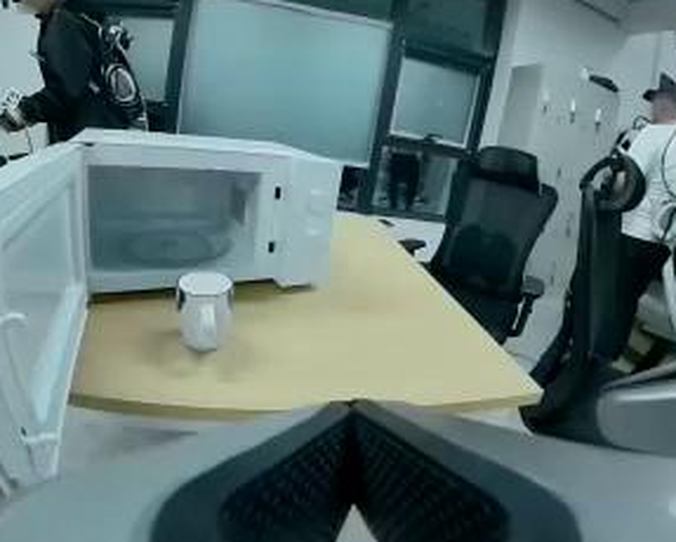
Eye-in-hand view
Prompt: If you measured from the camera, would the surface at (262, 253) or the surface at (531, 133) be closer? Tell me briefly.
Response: That's the surface at (262, 253).

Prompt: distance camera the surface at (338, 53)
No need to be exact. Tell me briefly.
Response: 2.6 meters, roughly.

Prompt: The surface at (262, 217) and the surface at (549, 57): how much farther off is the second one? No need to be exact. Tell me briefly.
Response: My estimate is 1.9 meters.

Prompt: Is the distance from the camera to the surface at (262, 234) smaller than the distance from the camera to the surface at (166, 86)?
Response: yes

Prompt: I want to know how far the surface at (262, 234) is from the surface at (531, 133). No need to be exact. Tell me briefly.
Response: Estimated: 2.4 meters.

